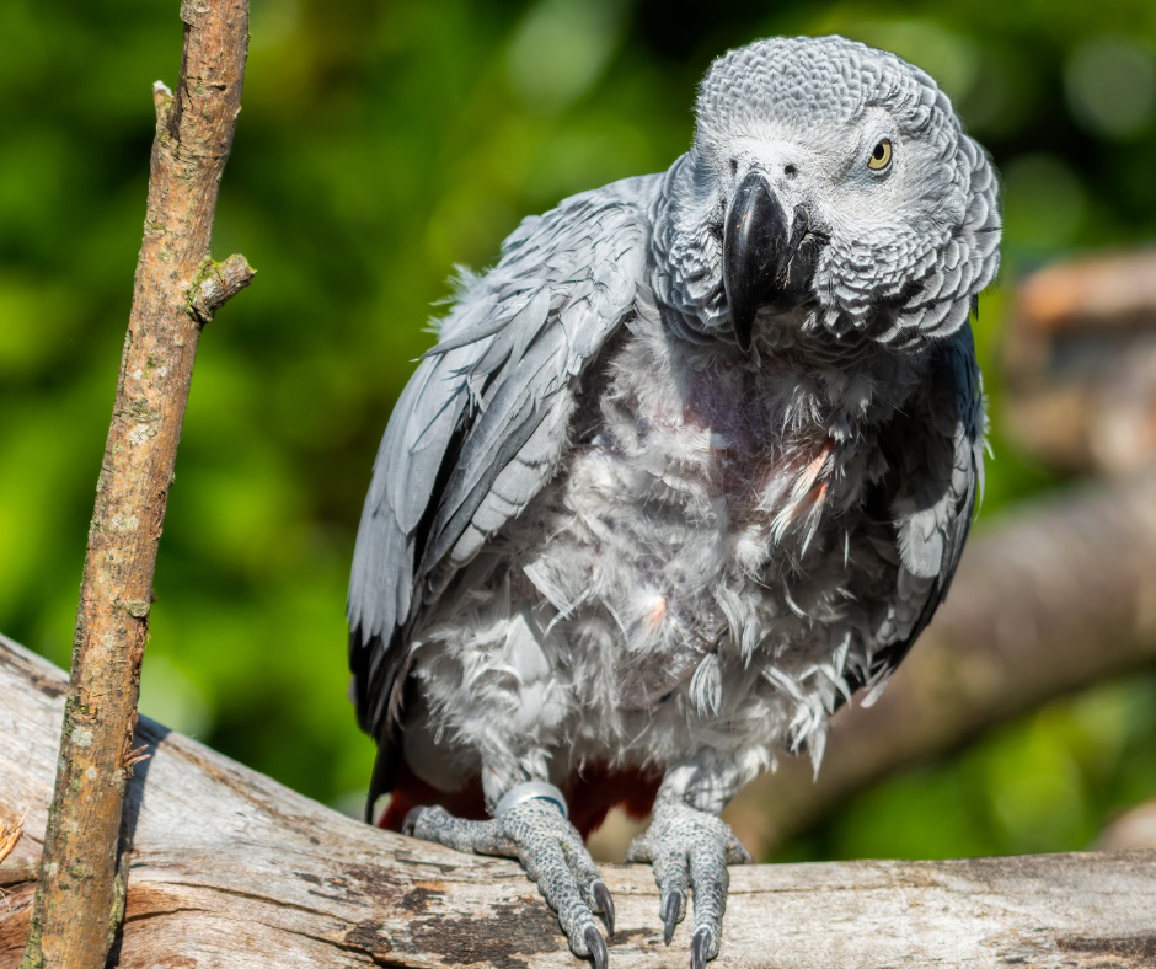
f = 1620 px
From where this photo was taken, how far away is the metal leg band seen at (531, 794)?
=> roughly 0.38 metres
